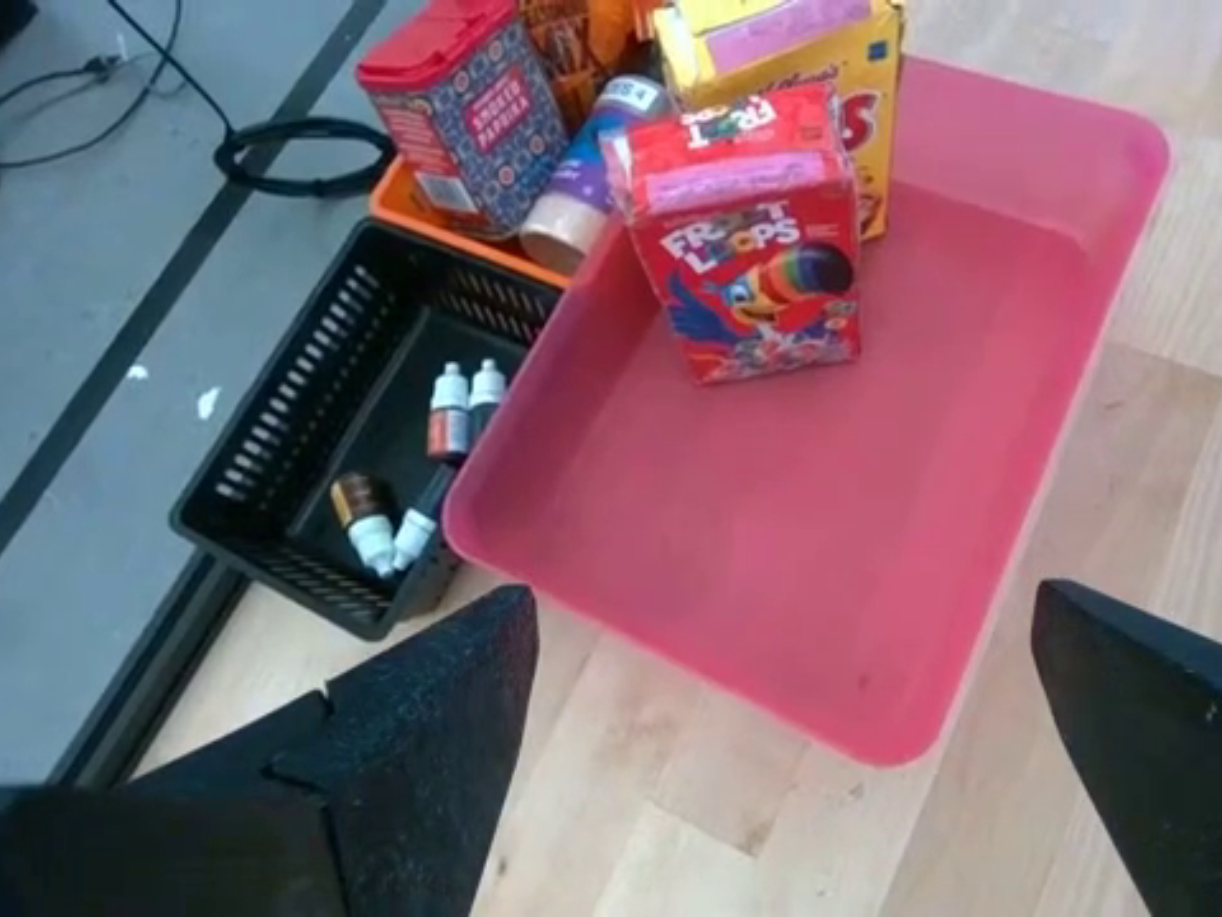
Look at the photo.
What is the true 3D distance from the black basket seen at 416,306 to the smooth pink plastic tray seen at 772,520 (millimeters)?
200 mm
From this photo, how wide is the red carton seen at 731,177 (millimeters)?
70 mm
